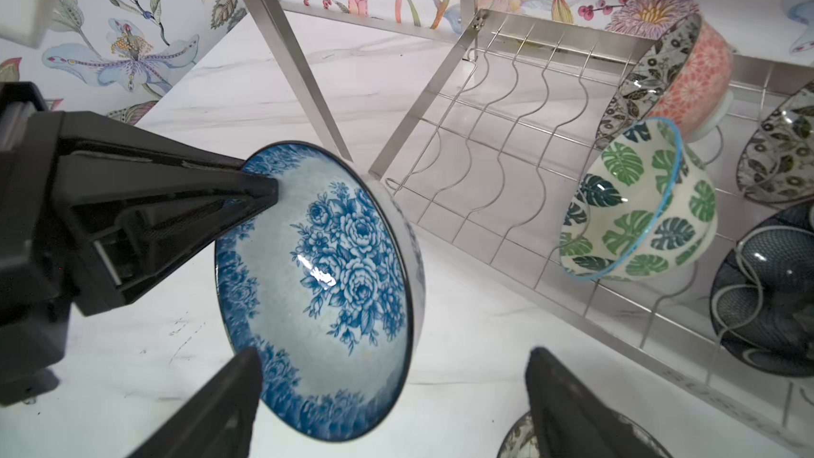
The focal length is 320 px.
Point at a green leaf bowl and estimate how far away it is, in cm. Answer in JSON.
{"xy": [610, 243], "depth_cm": 26.9}
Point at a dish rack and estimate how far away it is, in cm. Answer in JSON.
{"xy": [486, 156], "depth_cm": 38.1}
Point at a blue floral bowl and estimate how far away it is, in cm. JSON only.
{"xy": [318, 269], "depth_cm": 18.8}
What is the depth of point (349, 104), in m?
0.48
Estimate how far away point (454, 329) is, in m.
0.29
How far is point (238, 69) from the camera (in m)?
0.58
